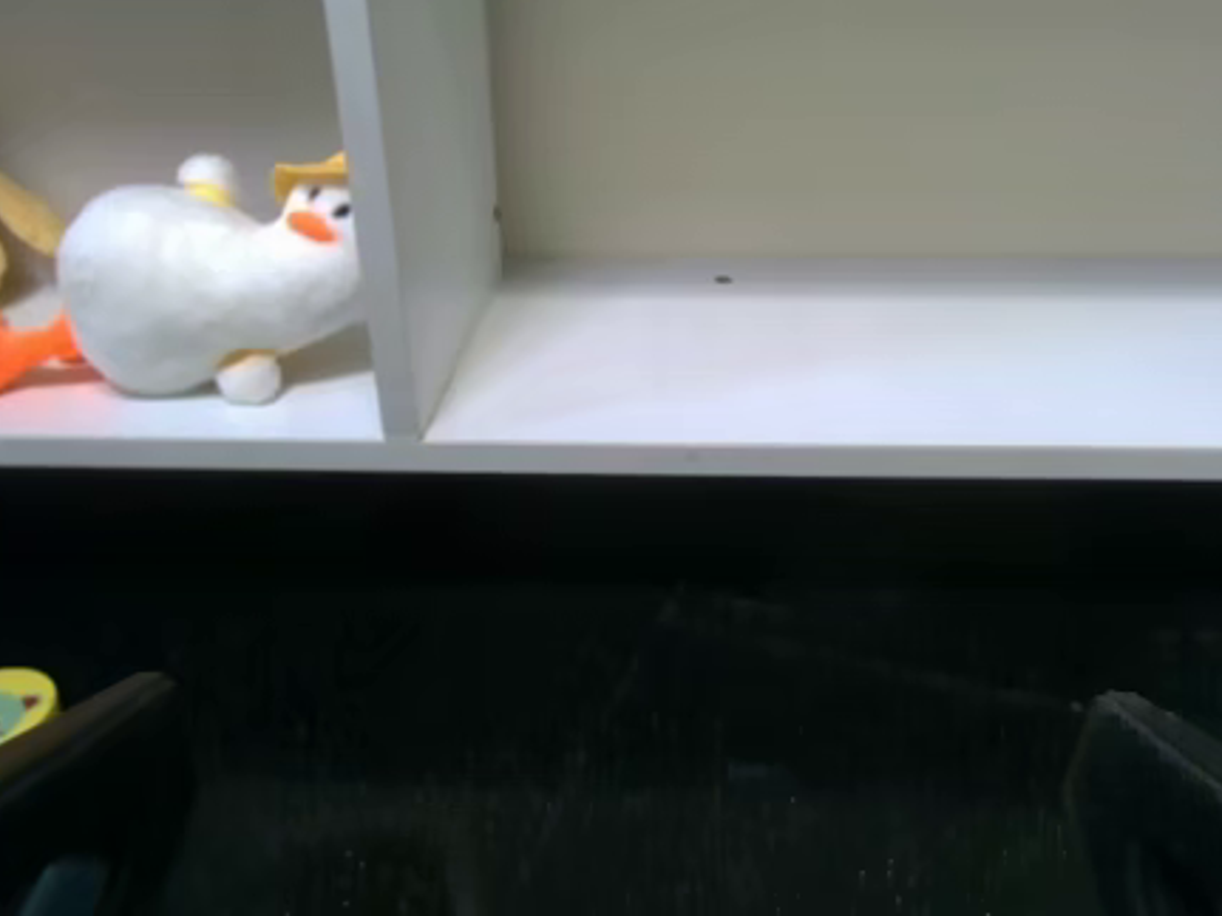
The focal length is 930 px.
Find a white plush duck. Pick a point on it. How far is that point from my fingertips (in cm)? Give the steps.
Where the fingertips would meet: at (636, 700), depth ≈ 9.9 cm
White plush duck: at (199, 290), depth ≈ 32.8 cm
Ahead = object depth - fingertip depth = 32.8 - 9.9 = 22.9 cm
Right of the fingertips ≈ -15.4 cm
Down from the fingertips ≈ -7.4 cm
Straight-line distance = √(ahead² + right² + down²) = √(22.9² + (-15.4)² + (-7.4)²) = 28.6 cm
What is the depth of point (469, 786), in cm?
29.1
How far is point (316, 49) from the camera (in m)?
0.416
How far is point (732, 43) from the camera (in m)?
0.427
